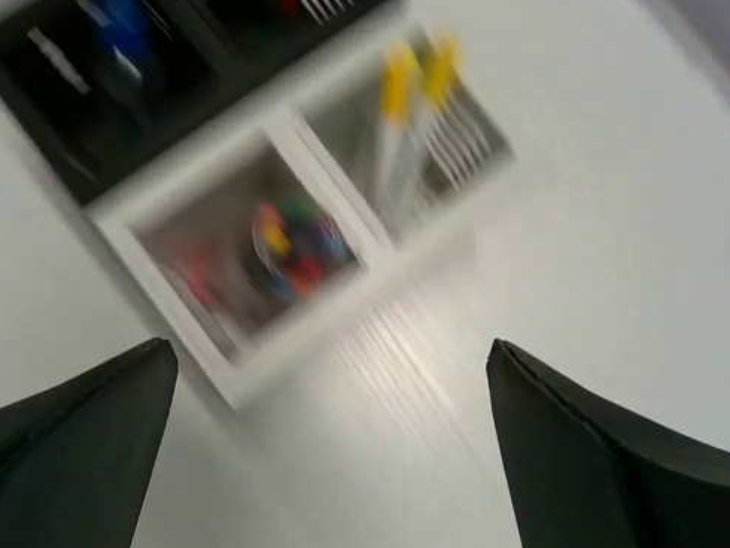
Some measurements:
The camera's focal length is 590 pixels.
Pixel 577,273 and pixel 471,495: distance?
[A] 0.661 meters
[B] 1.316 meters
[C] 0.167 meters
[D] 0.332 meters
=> [C]
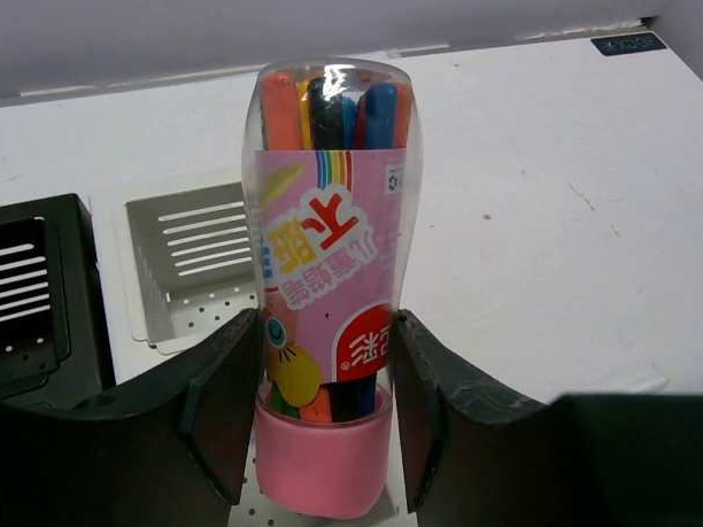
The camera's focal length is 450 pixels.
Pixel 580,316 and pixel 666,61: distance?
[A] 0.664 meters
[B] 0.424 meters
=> [B]
